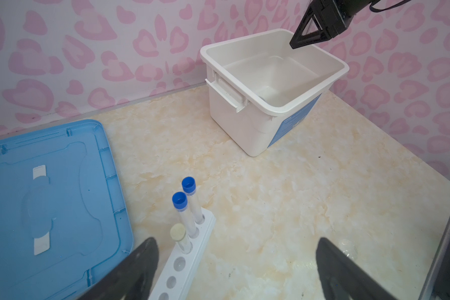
### Tell me the horizontal and vertical moves to align the end effector with the white rack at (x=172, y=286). Answer in a sentence.
To aim the arm at the white rack, jog it 8.8 centimetres to the left and 18.1 centimetres down.

### Would moving the gripper 20 centimetres in its pointing direction leave it still before the white rack? Reply YES or NO.
NO.

